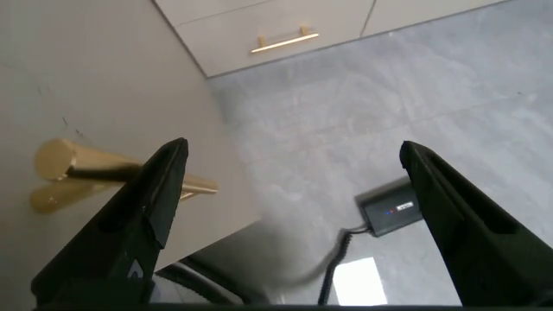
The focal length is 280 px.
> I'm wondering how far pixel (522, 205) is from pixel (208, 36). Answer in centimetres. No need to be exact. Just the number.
88
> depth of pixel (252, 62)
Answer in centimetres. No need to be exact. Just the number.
75
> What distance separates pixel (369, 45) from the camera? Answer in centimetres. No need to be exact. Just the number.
84
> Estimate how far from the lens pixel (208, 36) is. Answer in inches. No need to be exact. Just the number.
24
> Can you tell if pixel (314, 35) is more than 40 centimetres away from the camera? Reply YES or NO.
YES.
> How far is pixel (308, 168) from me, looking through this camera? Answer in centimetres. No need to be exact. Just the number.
77
